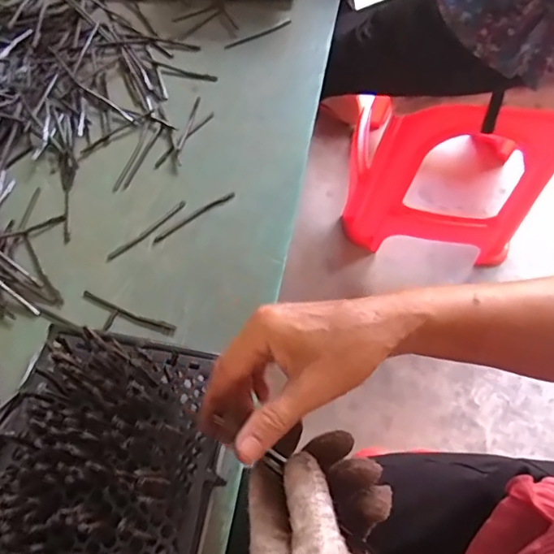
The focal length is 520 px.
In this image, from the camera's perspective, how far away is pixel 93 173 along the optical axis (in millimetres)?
564

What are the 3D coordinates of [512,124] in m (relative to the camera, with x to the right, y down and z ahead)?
(0.406, -0.262, 0.901)

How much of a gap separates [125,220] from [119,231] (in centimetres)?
1.4

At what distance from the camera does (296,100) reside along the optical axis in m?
0.629

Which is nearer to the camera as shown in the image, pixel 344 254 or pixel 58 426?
pixel 58 426

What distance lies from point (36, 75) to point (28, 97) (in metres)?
0.045

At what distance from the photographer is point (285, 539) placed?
30.1cm

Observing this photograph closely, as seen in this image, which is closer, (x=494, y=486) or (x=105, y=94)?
(x=494, y=486)

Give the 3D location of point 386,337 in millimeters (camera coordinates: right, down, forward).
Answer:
(65, 36, 310)

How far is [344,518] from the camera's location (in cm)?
32.8

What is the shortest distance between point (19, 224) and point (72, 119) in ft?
0.465

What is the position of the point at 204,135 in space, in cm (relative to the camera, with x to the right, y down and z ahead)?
(-8.1, -15.8, 58.3)

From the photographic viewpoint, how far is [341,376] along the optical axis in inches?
12.20

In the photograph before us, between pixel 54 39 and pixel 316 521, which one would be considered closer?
pixel 316 521

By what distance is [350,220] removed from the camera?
4.120 feet

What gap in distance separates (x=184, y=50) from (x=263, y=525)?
55.6cm

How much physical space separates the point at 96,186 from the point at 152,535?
1.172 feet

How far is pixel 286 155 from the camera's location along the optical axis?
58.3cm

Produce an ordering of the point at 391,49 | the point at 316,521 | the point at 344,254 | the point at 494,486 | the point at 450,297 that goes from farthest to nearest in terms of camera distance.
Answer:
1. the point at 344,254
2. the point at 391,49
3. the point at 494,486
4. the point at 450,297
5. the point at 316,521

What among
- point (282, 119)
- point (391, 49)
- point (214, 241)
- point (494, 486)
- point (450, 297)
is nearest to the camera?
point (450, 297)

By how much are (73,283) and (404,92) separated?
603 mm

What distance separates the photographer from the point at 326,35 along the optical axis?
68.9 centimetres

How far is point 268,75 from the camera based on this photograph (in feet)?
2.121
